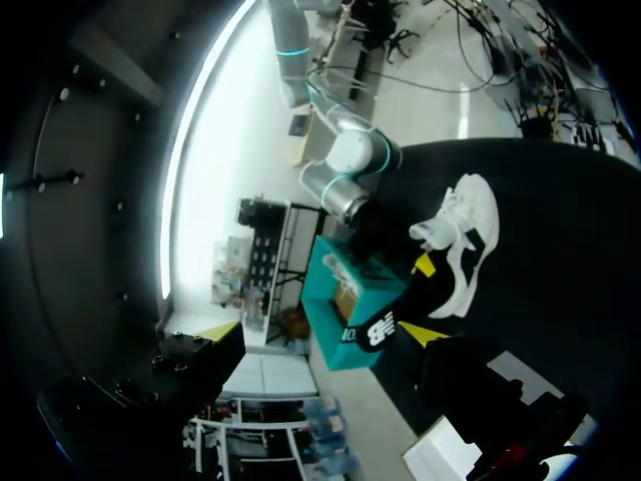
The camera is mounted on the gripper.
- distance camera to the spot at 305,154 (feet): 8.1
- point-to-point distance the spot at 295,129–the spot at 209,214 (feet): 5.9
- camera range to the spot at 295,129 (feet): 8.8
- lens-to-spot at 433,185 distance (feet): 1.6
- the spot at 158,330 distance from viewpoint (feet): 8.3
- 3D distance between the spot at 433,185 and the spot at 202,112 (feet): 11.0
